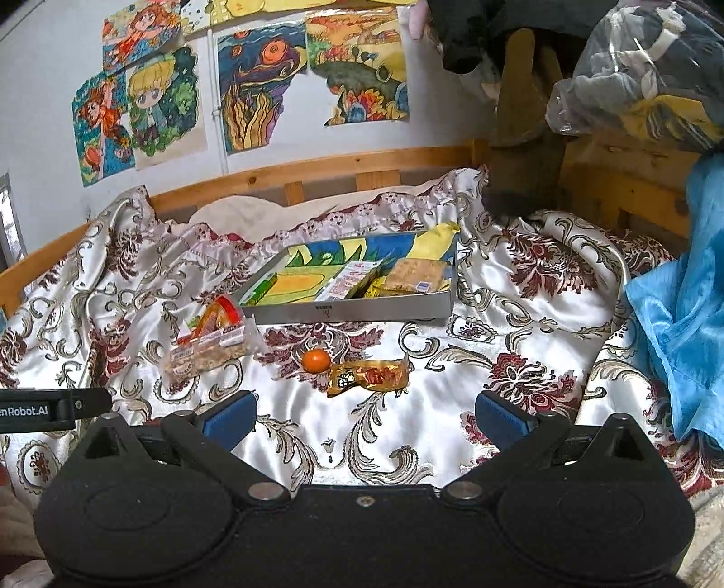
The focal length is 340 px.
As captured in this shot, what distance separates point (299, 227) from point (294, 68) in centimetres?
47.1

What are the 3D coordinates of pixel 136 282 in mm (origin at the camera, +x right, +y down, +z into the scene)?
(-507, -65, 623)

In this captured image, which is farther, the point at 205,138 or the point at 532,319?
the point at 205,138

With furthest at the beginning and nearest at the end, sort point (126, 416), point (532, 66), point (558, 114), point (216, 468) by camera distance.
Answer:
point (532, 66) > point (558, 114) > point (126, 416) > point (216, 468)

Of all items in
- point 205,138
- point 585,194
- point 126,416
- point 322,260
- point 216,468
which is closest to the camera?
point 216,468

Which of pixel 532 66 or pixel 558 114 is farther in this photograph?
pixel 532 66

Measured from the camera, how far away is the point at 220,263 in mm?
718

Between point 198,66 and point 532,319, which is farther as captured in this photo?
point 198,66

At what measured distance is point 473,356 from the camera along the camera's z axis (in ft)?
1.180

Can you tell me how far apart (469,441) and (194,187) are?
0.911 m

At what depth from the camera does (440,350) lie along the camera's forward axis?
14.87 inches

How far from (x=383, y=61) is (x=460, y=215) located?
1.735 feet

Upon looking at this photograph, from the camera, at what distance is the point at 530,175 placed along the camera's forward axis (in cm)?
48.1

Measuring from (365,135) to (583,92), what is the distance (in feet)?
2.176

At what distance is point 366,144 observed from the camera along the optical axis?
0.859 metres

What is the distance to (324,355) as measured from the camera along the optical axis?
0.399 meters

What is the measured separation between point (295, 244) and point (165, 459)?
658mm

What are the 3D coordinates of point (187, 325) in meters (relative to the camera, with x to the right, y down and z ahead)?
(-0.263, 0.020, 0.448)

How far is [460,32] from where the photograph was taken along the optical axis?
42.0 cm

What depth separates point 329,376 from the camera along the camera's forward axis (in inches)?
15.05

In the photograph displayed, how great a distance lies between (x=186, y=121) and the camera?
0.762 m

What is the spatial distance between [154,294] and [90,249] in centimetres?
22.1

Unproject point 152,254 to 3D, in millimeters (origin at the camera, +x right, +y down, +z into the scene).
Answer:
(-494, -133, 662)
